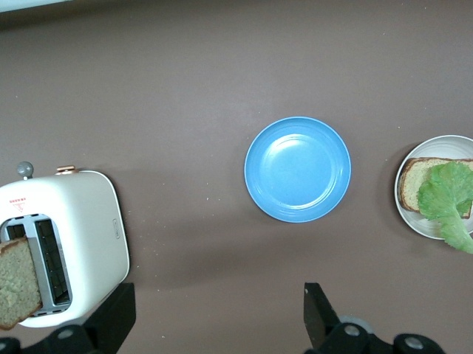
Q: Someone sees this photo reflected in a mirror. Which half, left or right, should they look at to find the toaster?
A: right
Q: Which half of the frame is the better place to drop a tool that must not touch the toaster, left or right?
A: right
